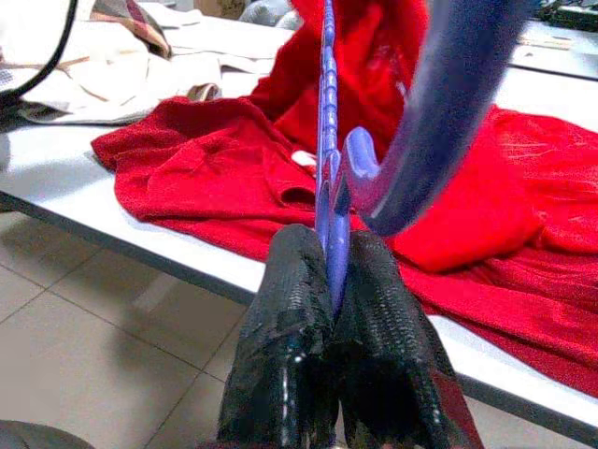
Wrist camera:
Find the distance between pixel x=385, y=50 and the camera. Roughly 23.7 centimeters.
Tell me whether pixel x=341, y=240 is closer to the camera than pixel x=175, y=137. Yep.
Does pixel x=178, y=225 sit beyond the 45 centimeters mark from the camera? Nope.
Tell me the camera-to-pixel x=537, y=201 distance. Roughly 26.6 centimeters.
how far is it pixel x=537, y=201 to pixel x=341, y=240 Roughly 25.1 centimeters.
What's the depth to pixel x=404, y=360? Roughly 5.4 centimeters.
